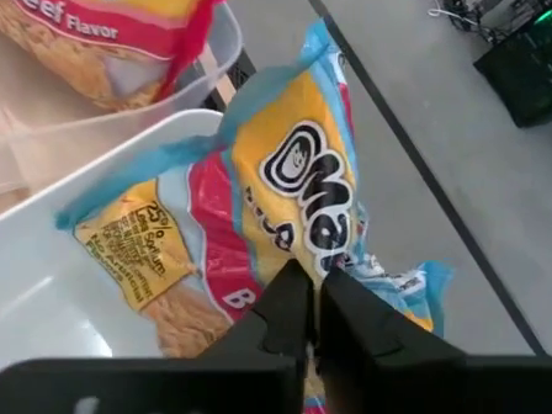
### Quick one: depth of point (551, 181)?
[A] 40.7 feet
[B] 6.7 feet
[C] 22.3 feet
[D] 12.2 feet
B

### Quick one: depth of point (476, 237)?
[A] 5.3 feet
[B] 2.8 feet
[C] 0.8 feet
[D] 1.5 feet
A

### Quick one: depth of point (377, 169)?
[A] 3.2 feet
[B] 4.9 feet
B

### Quick one: depth of point (445, 200)?
[A] 2.8 feet
[B] 0.8 feet
[C] 1.5 feet
[D] 5.3 feet
D

### Quick one: depth of point (316, 100)?
[A] 0.7 feet
[B] 1.4 feet
[C] 0.4 feet
C

### Quick one: depth of point (195, 210)?
[A] 1.7 feet
[B] 0.4 feet
[C] 0.8 feet
[D] 0.2 feet
B

### I want to know how far point (543, 361) is from the camera.
0.1 feet

